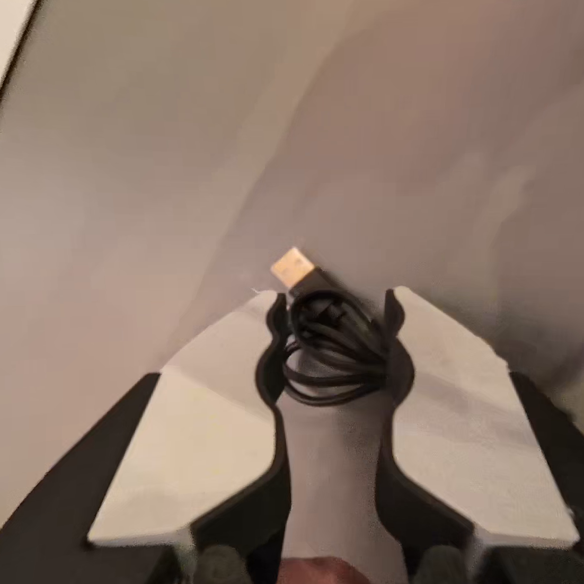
<question>Tell me the distance between the surface at (397,136) and the surface at (206,221). Report lengths in cm.</question>
<answer>Somewhere around 8.2 centimetres.</answer>
<question>Find the depth of the surface at (563,454). Report lengths in cm.</question>
<answer>Looks like 6.7 centimetres.</answer>
<question>how far away is the surface at (206,221) from the camera in this shot
Report lengths in cm.</question>
<answer>The surface at (206,221) sits about 18.2 centimetres away.</answer>
